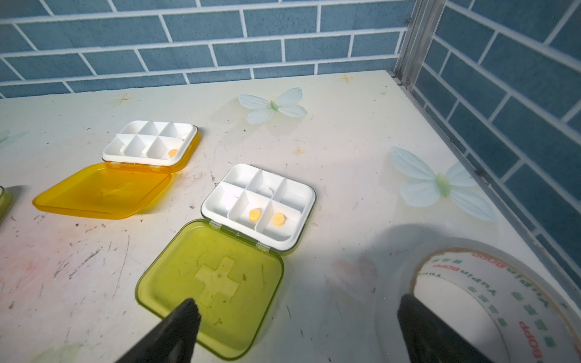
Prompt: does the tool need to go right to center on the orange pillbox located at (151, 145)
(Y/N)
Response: N

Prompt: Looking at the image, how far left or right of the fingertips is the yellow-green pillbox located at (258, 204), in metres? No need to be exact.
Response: 0.03 metres to the left

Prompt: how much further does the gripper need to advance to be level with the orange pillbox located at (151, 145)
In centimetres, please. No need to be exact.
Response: 17 centimetres

